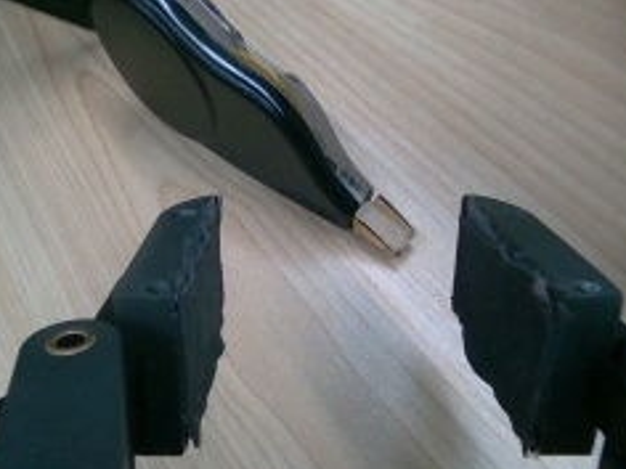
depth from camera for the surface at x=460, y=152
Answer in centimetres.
16.0 cm.
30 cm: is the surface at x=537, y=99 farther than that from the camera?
Nope.
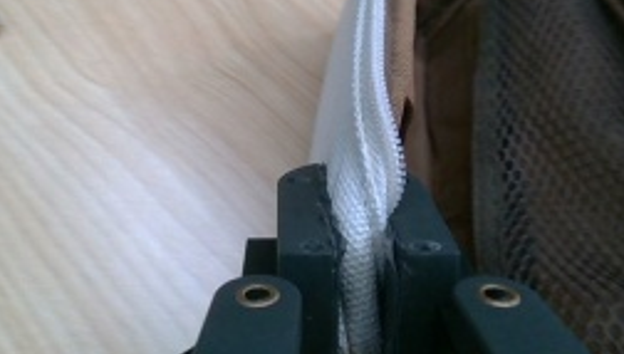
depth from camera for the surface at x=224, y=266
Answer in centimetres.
19.0 cm.
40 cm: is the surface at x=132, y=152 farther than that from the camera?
Nope.
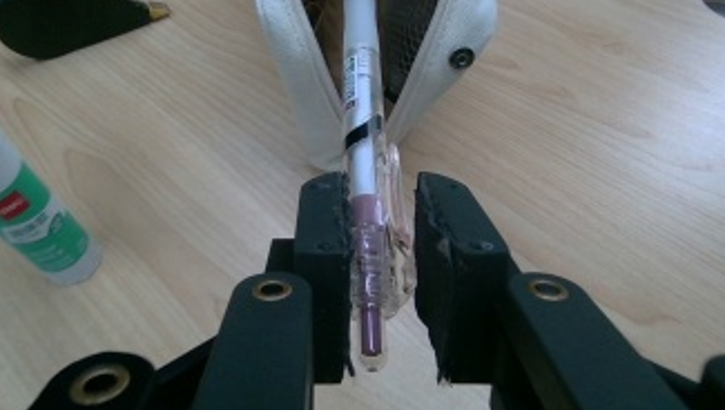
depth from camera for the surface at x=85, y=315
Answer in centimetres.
20.9 cm.
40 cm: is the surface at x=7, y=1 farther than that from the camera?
Nope.
